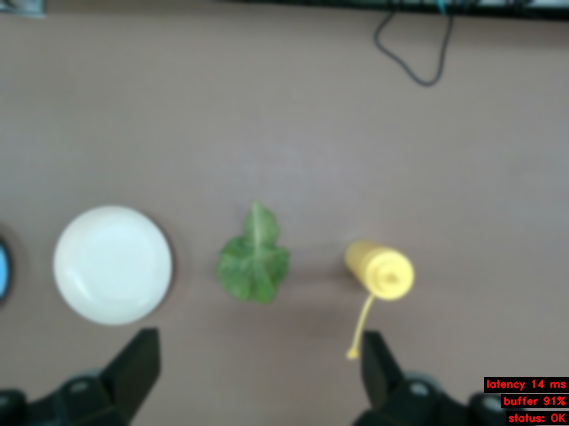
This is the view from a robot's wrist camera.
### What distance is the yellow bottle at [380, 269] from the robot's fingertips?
290mm.

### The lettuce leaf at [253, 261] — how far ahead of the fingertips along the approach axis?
410mm.

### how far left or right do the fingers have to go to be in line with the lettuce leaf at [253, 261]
40mm left.

